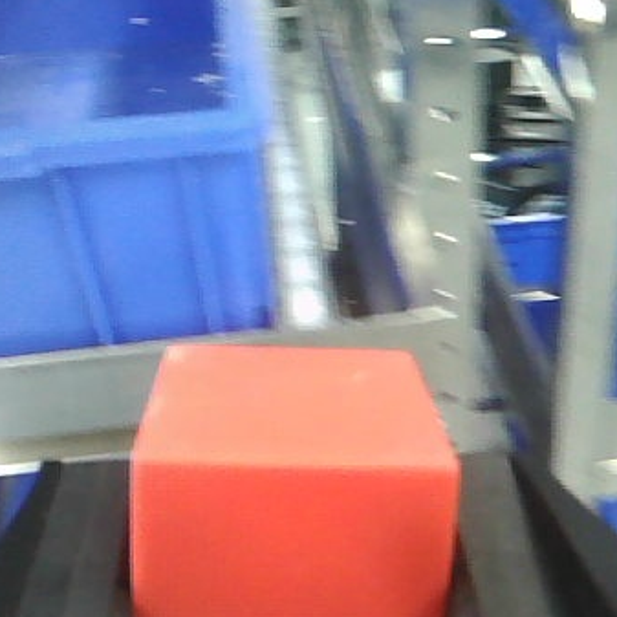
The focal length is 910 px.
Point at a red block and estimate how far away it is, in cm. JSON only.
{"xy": [297, 469], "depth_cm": 9.2}
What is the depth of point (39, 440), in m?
0.600
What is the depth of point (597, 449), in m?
0.752
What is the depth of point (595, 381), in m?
0.706
